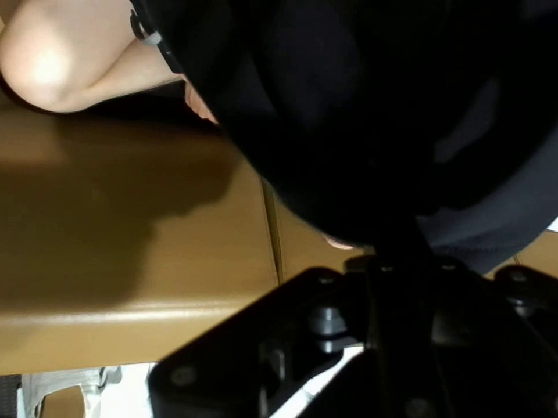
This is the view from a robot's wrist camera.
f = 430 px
Input: Estimate the distance from the camera to the spot at 56,265. In mm, please. No need to be exact. Return JSON.
Output: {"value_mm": 582}
Input: Work out how far the spot at 226,209 is from the camera's viewpoint. In mm, please. No need to be exact. Return JSON.
Output: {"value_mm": 731}
Input: Estimate depth: the spot at 139,295. In mm, please. No need to be exact. Return JSON.
Output: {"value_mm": 605}
Input: Measure how far the spot at 203,180 and the spot at 56,265 are from each other. In mm, please. No need to be exact. Return JSON.
Output: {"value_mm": 258}
Input: If I'm looking through this camera, how far away is the spot at 61,366 in mm? No need to be exact. Return JSON.
Output: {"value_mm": 616}
Input: whats closer to the camera the spot at 74,100 or the spot at 343,318
Return JSON.
Output: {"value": "spot at 343,318"}
